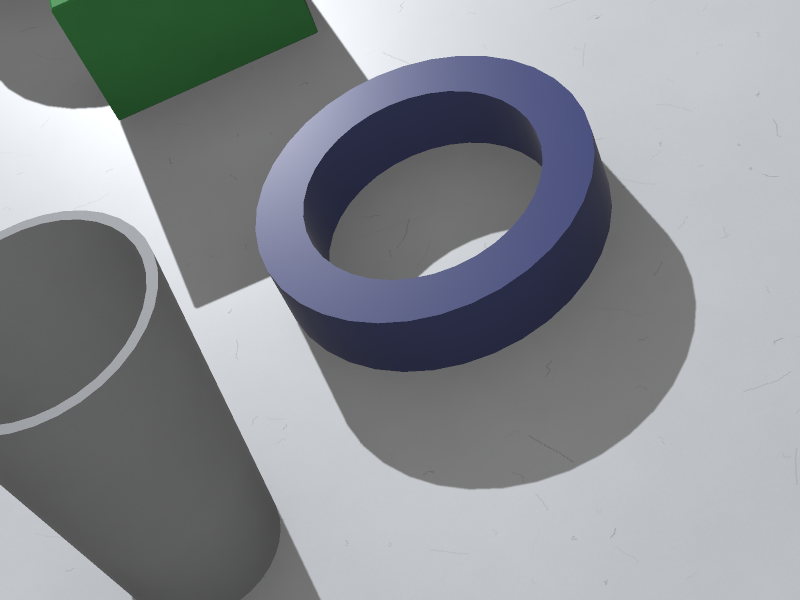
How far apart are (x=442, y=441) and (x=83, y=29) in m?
0.208

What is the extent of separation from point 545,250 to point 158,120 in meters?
0.188

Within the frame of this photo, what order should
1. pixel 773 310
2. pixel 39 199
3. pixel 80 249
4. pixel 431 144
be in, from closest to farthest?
pixel 80 249
pixel 773 310
pixel 431 144
pixel 39 199

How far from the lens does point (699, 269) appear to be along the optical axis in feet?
1.605

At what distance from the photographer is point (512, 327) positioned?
0.489 m

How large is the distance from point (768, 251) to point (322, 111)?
15.2 cm

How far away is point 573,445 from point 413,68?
14.7 cm

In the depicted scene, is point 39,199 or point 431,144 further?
point 39,199

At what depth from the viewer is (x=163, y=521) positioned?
426mm

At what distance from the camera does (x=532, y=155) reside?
1.758ft

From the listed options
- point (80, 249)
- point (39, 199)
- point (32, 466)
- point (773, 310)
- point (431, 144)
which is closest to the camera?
point (32, 466)

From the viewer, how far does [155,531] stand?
0.428m

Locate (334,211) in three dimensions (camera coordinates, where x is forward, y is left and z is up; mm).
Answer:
(544, 21, 29)

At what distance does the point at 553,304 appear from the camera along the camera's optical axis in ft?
1.616

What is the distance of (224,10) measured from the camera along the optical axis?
0.593 meters

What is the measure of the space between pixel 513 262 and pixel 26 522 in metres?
0.167

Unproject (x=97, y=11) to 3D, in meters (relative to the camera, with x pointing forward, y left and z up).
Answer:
(0.579, 0.104, 0.099)

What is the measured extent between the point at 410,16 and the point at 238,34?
6.2 centimetres

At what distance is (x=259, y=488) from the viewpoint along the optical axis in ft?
1.514

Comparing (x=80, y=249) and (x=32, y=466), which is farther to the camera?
(x=80, y=249)

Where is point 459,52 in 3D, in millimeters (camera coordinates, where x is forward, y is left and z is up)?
(580, -20, 85)

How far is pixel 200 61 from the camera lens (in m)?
0.605

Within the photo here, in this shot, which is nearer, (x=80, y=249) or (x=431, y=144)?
(x=80, y=249)
